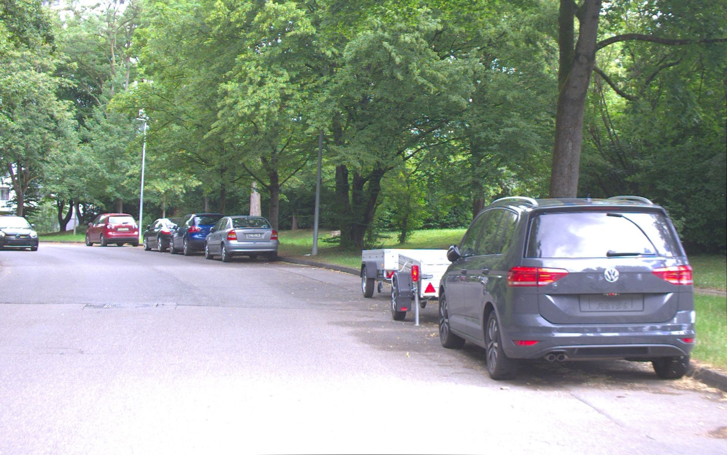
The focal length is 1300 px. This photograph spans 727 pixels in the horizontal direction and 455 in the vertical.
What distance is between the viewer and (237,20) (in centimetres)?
3771

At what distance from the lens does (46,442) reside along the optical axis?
859 centimetres

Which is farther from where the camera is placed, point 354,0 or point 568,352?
point 354,0

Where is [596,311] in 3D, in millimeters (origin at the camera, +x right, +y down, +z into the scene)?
(1983, 737, 10910)

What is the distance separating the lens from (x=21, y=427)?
30.0 ft

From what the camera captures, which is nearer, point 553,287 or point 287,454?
point 287,454

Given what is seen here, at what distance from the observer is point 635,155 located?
40809 millimetres

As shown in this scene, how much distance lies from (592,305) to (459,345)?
3863 millimetres

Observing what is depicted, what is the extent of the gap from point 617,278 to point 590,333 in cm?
51

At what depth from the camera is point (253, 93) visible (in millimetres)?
36011

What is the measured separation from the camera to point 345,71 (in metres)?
40.7

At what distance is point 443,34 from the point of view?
128ft

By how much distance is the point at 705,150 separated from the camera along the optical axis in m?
39.9

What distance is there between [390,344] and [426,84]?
23.1 meters

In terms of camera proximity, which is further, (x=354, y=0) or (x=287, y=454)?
(x=354, y=0)

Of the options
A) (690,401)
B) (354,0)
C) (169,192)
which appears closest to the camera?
(690,401)

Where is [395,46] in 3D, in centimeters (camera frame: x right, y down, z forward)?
(90, -463, 3445)

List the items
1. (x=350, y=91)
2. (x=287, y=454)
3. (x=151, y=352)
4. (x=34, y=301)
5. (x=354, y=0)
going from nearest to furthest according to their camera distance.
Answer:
(x=287, y=454), (x=151, y=352), (x=34, y=301), (x=354, y=0), (x=350, y=91)

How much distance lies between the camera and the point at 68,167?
260 ft

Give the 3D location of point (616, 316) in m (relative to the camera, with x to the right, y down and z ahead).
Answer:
(2.14, 0.78, 10.91)

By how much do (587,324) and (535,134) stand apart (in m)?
25.3

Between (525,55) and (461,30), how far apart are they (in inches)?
278

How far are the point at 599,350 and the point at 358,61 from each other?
2463 centimetres
